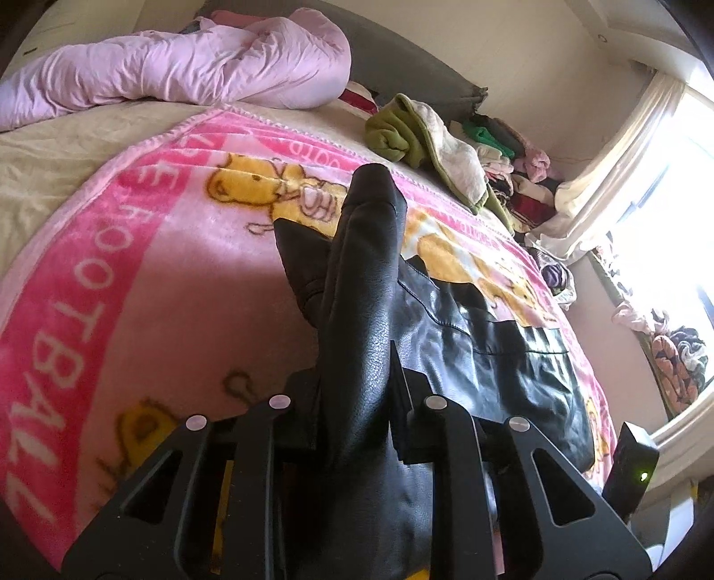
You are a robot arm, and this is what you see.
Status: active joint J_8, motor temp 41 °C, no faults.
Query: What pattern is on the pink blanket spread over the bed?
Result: It has yellow cartoon animal figures and a darker pink border with lettering that includes FOOTBALL.
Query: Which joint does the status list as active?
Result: The active joint is J_8.
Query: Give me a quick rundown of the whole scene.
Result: A black gripper is pinching a shiny black leather-like item over a bed covered with a pink patterned blanket. A rolled-up pale pink cover lies at the far left of the bed, and piles of clothes or fabric sit at the back right. Bright light comes through a curtained window on the right.
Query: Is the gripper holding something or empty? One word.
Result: Holding
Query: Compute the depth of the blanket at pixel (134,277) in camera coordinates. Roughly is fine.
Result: 16 cm
